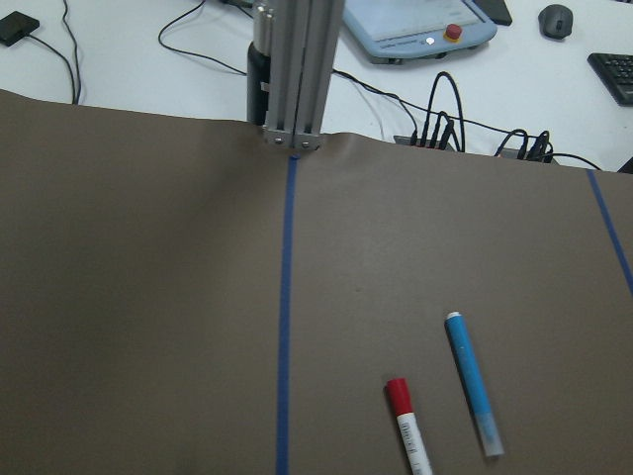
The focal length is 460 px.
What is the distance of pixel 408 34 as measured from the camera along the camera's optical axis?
855 mm

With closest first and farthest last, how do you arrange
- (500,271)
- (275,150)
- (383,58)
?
(500,271) < (275,150) < (383,58)

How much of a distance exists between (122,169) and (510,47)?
0.813 meters

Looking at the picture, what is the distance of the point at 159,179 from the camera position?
0.502 metres

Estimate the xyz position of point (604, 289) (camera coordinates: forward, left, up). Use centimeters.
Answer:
(51.7, -32.5, -5.6)

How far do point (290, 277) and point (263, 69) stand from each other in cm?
24.2

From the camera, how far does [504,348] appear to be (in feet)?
1.506

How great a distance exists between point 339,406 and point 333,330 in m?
0.071

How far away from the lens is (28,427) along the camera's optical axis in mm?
359

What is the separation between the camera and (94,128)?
52.7 centimetres

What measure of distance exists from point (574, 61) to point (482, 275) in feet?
2.277

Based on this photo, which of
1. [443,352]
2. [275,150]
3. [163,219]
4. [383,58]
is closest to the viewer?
[443,352]

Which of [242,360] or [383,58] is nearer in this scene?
[242,360]

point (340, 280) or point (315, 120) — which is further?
point (315, 120)

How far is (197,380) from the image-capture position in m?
0.397

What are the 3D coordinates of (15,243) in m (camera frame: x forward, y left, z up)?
(0.438, 0.288, -0.004)

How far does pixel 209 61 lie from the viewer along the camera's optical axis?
786 millimetres

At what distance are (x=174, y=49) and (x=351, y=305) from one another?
58.4 cm

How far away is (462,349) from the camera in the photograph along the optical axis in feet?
1.448

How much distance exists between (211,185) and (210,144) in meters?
0.060

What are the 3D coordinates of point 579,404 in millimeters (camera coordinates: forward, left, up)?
(440, -252, -158)

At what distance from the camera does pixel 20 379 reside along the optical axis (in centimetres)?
37.6

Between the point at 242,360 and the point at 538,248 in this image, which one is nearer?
the point at 242,360
